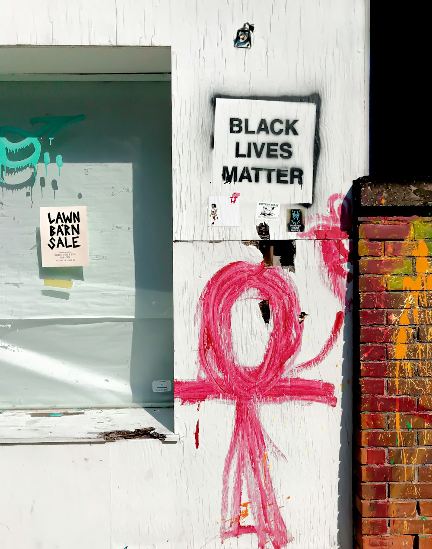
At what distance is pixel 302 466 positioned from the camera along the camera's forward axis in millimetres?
2316

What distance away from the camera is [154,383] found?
269 cm

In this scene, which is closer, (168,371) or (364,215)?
(364,215)

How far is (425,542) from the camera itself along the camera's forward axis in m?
2.21

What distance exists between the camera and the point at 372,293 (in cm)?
222

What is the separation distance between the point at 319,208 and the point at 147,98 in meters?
1.27

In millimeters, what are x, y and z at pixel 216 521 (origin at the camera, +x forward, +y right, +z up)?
(2305, 1, -1332)

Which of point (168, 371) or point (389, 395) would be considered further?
point (168, 371)

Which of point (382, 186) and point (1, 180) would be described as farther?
point (1, 180)

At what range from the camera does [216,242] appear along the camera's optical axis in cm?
230

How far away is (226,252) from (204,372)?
654mm

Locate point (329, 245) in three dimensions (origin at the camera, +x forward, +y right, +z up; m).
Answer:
(2.30, 0.61, 0.16)

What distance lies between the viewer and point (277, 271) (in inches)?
90.7

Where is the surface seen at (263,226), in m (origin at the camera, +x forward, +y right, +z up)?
(2.30, 0.26, 0.26)

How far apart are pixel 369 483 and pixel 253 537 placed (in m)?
0.69

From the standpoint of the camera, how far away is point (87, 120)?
2.66 m

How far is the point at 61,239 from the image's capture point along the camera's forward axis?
8.78 ft

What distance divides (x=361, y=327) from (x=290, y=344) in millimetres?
382

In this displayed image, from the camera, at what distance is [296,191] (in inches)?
90.7

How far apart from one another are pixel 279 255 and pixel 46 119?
5.52 ft

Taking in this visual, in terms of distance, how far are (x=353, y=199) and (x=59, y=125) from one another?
1.82 metres
